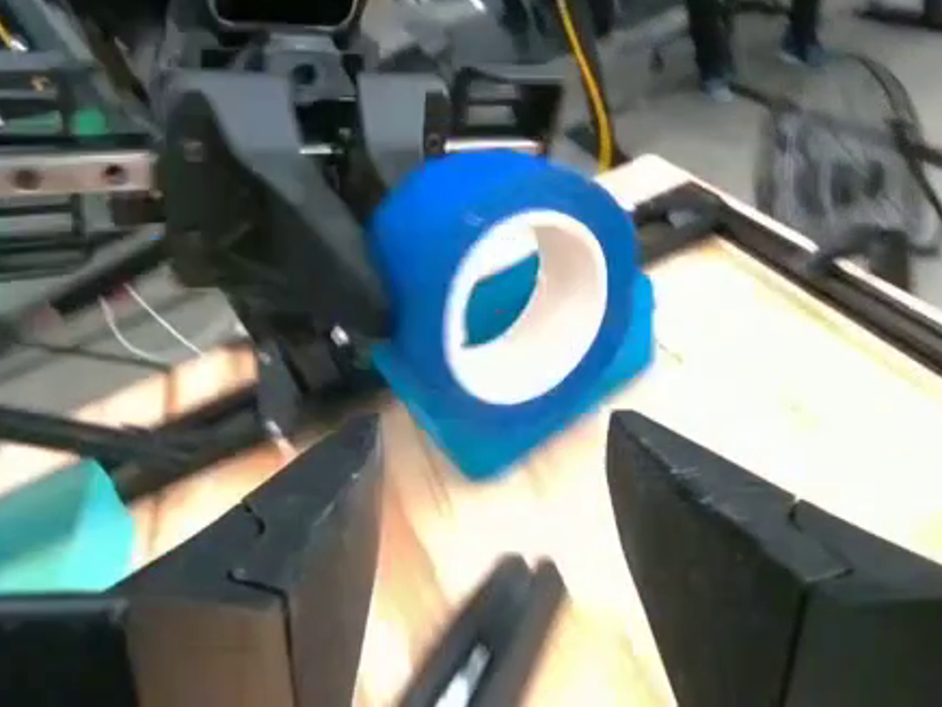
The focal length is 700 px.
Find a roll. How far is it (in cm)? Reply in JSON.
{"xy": [480, 202], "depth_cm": 13.3}
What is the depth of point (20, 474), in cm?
67.6
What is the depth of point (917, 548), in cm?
35.1
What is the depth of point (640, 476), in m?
0.091
